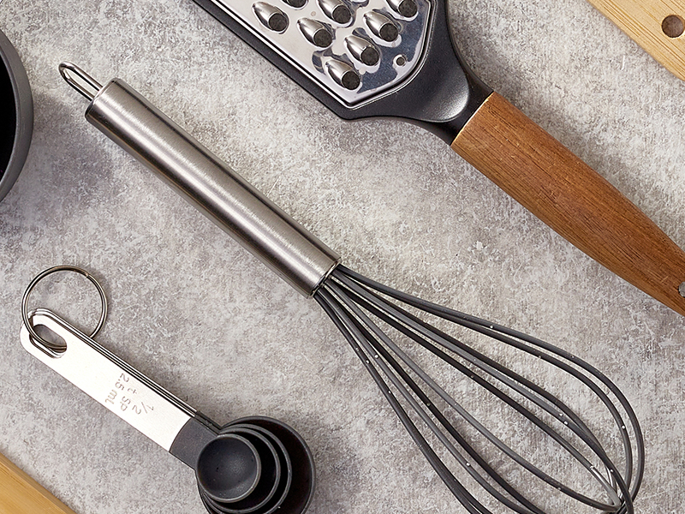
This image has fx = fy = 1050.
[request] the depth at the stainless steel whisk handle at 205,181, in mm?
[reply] 373 mm.
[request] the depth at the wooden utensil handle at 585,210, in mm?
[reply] 381 mm.
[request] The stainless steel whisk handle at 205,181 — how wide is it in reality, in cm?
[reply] 1.6 cm.
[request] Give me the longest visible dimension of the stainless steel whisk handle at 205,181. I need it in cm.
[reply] 12.0 cm.
